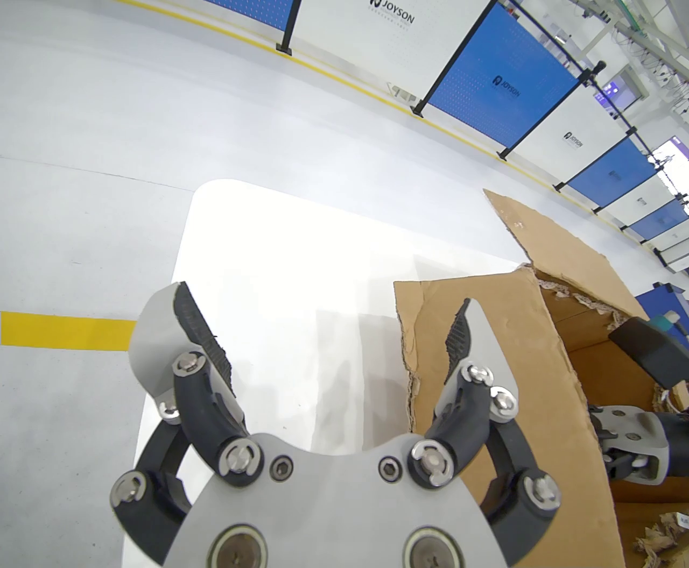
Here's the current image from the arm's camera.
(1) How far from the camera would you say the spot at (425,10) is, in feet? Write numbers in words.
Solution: Six feet.
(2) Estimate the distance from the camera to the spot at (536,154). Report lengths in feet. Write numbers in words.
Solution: Ten feet.
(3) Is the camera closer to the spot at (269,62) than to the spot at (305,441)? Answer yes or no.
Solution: No.
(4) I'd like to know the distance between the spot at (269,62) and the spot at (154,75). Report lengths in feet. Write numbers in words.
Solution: Three feet.
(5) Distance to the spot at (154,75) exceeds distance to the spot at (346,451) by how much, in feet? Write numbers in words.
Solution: Three feet.
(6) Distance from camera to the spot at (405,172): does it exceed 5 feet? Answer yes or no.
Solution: Yes.
